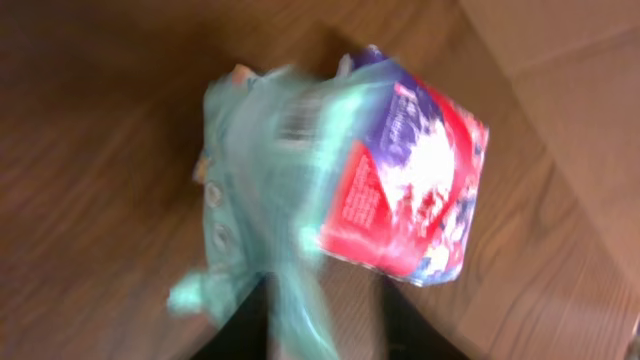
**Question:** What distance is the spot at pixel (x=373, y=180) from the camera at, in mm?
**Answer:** 193 millimeters

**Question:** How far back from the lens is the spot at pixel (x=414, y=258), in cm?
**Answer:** 21.0 centimeters

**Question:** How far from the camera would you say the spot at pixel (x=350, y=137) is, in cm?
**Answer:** 19.1 centimeters

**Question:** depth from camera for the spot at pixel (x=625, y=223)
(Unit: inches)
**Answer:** 16.2 inches

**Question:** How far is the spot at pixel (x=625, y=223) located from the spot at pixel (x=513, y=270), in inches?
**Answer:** 8.5 inches

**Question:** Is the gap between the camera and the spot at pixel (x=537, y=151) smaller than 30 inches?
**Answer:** yes

